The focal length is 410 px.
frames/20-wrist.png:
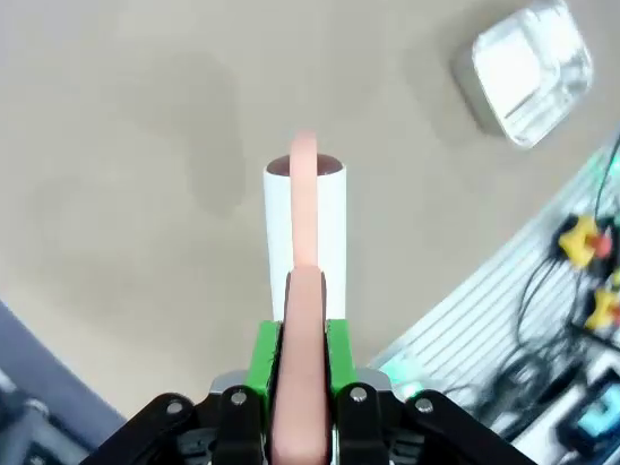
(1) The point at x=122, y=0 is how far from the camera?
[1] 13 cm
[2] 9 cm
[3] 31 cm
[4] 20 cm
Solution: [3]
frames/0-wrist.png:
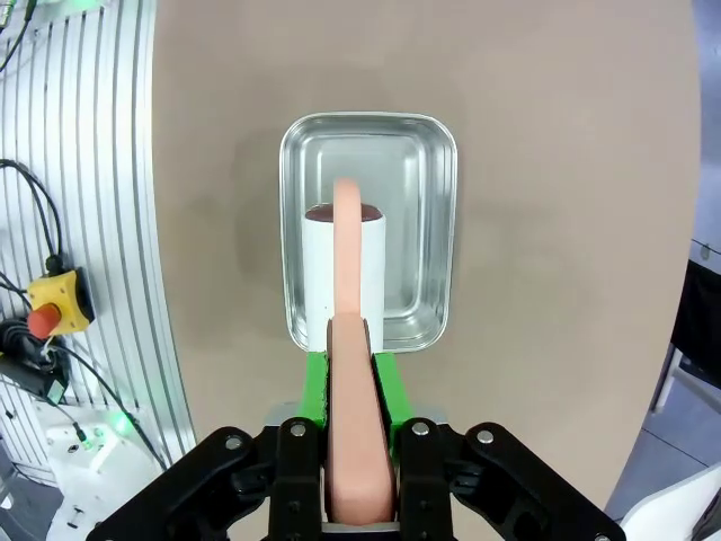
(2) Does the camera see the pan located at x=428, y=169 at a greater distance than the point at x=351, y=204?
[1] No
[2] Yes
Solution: [2]
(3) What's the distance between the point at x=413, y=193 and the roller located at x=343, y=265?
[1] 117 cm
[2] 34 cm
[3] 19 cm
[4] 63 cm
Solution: [3]
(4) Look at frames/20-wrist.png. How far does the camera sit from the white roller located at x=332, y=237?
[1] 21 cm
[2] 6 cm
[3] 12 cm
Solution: [1]
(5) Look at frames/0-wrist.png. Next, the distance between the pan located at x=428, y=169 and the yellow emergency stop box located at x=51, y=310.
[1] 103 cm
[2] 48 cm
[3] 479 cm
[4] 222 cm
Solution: [2]
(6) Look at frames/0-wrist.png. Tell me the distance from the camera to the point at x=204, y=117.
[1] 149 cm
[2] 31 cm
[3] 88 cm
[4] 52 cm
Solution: [2]
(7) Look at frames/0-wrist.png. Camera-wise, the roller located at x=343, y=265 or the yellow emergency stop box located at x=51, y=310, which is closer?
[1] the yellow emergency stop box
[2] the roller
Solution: [2]
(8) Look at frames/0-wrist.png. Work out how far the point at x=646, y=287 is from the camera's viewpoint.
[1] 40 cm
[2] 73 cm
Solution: [1]
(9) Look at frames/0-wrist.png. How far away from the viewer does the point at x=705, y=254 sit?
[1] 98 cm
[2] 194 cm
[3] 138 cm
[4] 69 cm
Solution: [3]
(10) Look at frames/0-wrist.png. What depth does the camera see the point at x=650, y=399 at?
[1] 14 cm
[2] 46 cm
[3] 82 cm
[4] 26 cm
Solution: [2]
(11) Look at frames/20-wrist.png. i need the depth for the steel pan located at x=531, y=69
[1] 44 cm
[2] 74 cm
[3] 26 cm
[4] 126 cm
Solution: [1]
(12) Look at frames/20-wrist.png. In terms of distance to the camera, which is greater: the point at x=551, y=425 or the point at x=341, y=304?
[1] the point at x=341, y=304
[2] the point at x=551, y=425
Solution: [2]
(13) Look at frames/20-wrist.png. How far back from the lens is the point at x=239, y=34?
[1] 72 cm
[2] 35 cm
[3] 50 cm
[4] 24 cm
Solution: [2]
